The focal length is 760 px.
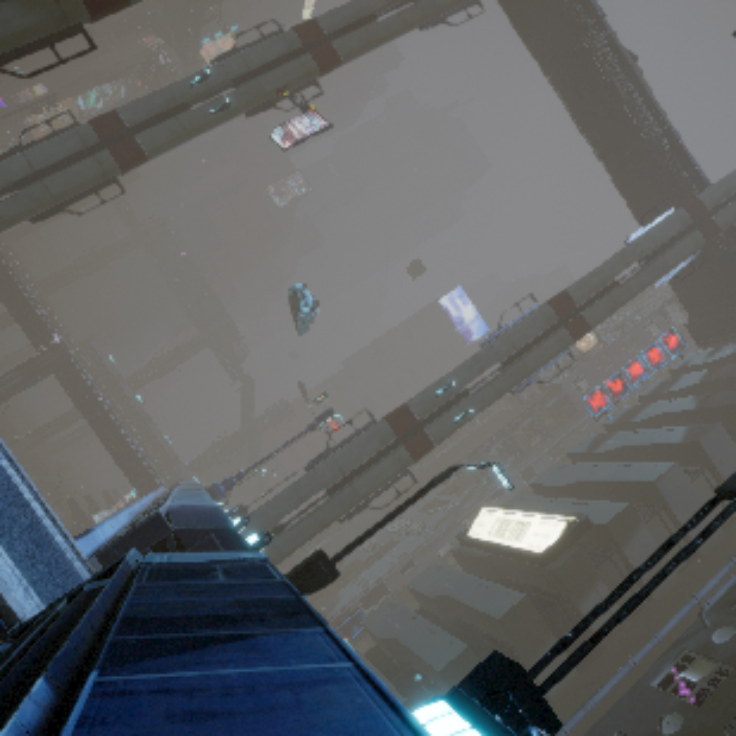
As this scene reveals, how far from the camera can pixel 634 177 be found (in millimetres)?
39769

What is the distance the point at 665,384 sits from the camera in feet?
144

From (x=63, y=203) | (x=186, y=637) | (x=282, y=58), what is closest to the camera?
(x=186, y=637)

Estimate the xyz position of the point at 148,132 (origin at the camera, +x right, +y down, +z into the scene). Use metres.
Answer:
(-8.10, -8.99, 29.98)

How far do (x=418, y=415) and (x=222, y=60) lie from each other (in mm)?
16193

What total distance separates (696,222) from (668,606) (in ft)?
58.3

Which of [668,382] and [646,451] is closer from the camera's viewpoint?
[646,451]

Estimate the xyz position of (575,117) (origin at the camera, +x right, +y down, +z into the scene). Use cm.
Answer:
(1175, -1400, 4121)

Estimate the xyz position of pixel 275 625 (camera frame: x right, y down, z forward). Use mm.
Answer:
(-394, 1160, 3551)

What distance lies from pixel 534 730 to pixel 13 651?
2.99 meters

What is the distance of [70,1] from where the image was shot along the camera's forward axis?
19124mm

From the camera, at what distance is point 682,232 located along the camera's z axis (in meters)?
34.7

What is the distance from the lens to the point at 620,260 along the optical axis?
33.8m

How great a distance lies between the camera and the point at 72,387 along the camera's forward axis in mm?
60966

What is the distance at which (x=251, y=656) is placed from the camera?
2.96 metres

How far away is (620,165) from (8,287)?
45912 millimetres

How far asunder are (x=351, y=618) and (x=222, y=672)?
46.4 metres

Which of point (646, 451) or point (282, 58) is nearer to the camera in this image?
point (282, 58)

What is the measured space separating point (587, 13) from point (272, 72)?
17056 mm

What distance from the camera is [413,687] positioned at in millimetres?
32536

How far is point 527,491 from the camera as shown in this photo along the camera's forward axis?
59.5m

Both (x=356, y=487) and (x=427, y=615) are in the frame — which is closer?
(x=356, y=487)

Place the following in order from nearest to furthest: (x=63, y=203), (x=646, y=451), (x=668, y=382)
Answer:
1. (x=63, y=203)
2. (x=646, y=451)
3. (x=668, y=382)
